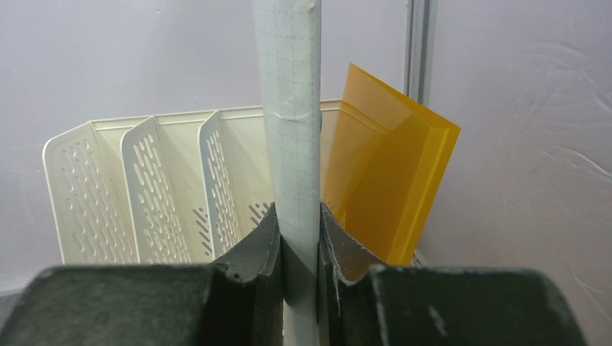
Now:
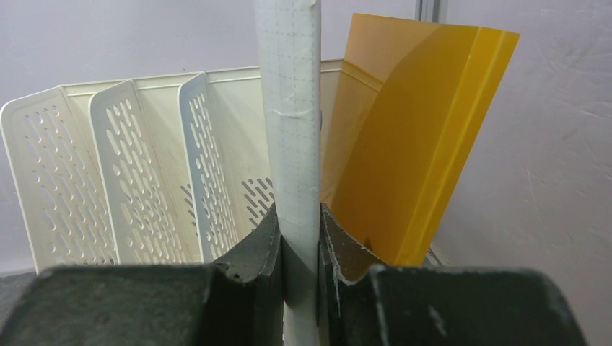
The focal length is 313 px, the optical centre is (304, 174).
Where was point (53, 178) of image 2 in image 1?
[82, 204]
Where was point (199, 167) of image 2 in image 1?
[214, 196]
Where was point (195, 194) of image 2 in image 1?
[212, 222]
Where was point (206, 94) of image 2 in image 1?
[220, 129]
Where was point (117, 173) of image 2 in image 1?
[142, 201]
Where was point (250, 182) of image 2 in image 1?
[257, 206]
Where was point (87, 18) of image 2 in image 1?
[113, 59]
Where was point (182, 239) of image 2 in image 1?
[193, 258]
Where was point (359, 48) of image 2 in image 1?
[354, 97]
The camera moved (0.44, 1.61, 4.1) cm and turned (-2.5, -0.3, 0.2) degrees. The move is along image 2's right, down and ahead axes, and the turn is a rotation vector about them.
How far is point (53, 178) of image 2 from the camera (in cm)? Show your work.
Same point in image 1: (82, 204)
Lens distortion: small
Without the rotation = (82, 204) rotated by (2.5, 0.3, -0.2) degrees = (85, 191)
Shift in x = 85 - 53 = 32 px
Pixels from centre = 85 - 304 = -219 px
Depth = (focal length · move right - pixels from centre · move ahead) / shift = (313 · 0.44 - (-219) · 4.1) / 32 = (137.72 - (-897.9)) / 32 = 1035.62 / 32 = 32.4 cm
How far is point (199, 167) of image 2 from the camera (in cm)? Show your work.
Same point in image 1: (214, 196)
Lens distortion: small
Without the rotation = (214, 196) rotated by (2.5, 0.3, -0.2) degrees = (216, 183)
Shift in x = 216 - 199 = 17 px
Pixels from centre = 216 - 304 = -88 px
Depth = (focal length · move right - pixels from centre · move ahead) / shift = (313 · 0.44 - (-88) · 4.1) / 17 = (137.72 - (-360.8)) / 17 = 498.52 / 17 = 29.3 cm
